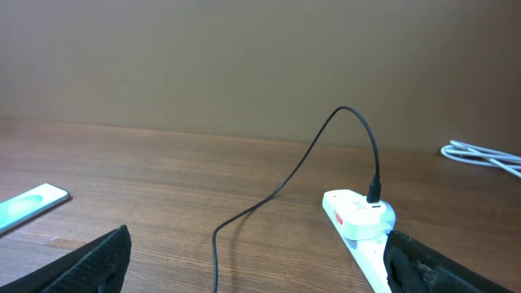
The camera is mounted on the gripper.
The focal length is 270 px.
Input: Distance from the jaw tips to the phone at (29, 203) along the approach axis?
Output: 24.1 centimetres forward.
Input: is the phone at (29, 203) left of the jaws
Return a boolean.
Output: True
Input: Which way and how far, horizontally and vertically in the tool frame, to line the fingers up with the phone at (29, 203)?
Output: 33.9 centimetres left / 16.7 centimetres down.
